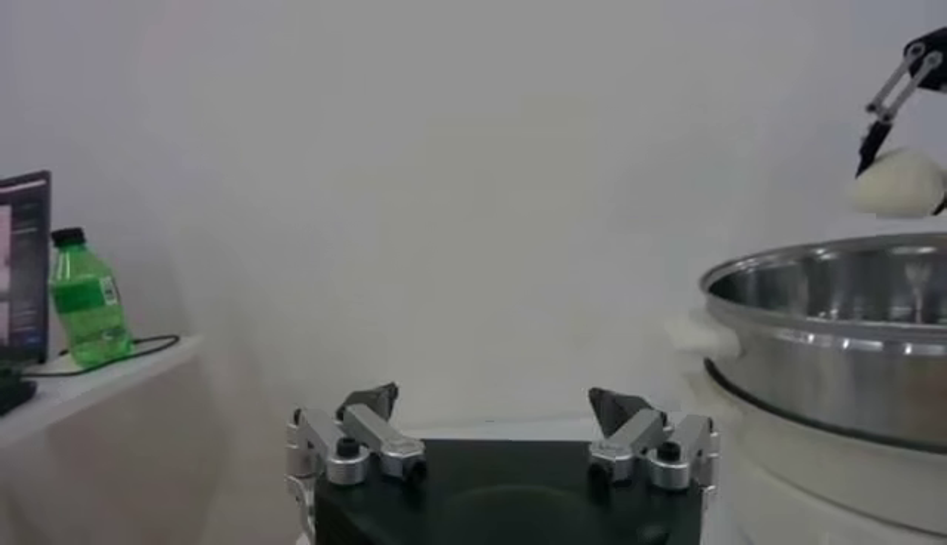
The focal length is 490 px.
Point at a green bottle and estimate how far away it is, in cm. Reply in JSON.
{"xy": [85, 299], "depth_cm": 58.9}
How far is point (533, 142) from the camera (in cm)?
63.4
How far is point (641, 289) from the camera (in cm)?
64.4
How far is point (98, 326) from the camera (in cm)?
59.9
